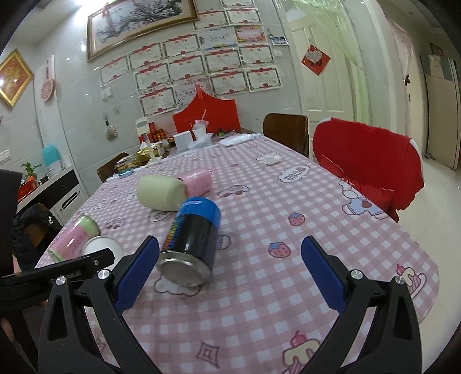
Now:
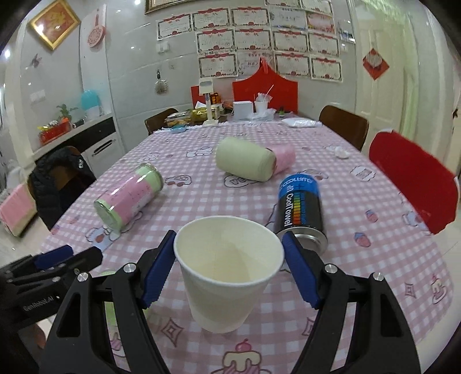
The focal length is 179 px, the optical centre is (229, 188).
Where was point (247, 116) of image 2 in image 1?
[188, 146]
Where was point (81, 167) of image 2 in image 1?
[51, 222]
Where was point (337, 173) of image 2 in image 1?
[262, 182]
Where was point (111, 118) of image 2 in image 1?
[72, 171]
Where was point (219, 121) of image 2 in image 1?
[162, 158]
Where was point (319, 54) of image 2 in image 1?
[253, 66]
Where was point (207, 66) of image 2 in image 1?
[148, 105]
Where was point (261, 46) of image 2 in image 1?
[196, 73]
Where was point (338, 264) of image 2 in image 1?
[243, 282]
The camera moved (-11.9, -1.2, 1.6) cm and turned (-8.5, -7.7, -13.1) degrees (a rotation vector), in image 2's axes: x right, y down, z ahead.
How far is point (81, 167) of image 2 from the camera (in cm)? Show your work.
Same point in image 1: (51, 222)
Lens distortion: too large to triangulate
Depth ≈ 78.4 cm
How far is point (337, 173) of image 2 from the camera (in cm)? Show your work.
Same point in image 1: (262, 182)
Lens distortion: too large to triangulate
Depth ≈ 35.6 cm
